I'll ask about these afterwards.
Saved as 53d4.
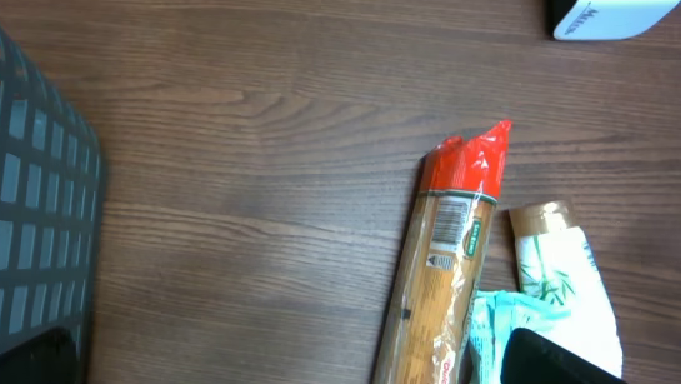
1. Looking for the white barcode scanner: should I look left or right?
right
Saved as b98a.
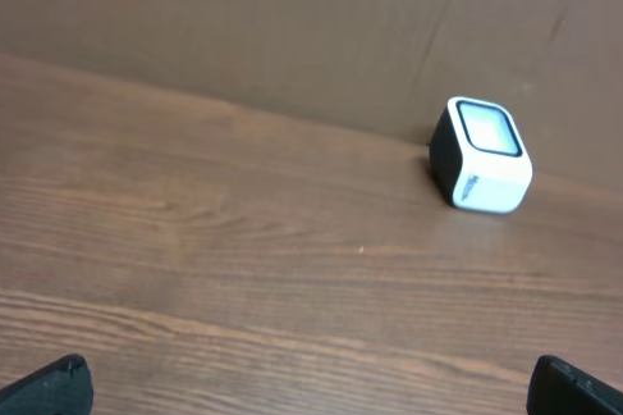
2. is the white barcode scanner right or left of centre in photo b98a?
right
